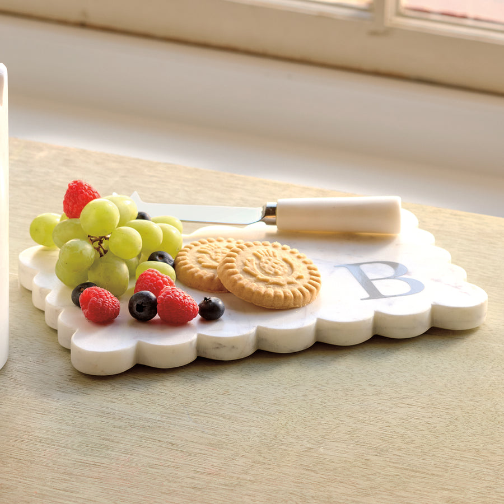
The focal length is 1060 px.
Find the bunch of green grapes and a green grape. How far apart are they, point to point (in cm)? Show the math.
Bunch of green grapes: at (107, 242), depth ≈ 60.9 cm
Green grape: at (110, 274), depth ≈ 59.0 cm
Offset across the image ≈ 1.8 cm
Depth offset = 60.9 − 59.0 = 1.9 cm
Distance = √(offset across the image² + depth offset²) = √(1.8² + 1.9²) = 2.6 cm
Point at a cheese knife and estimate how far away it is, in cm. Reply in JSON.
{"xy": [294, 214], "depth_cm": 67.3}
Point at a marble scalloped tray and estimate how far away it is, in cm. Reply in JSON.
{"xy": [337, 313], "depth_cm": 59.4}
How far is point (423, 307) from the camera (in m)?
0.601
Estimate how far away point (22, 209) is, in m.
0.705
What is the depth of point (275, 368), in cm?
57.3
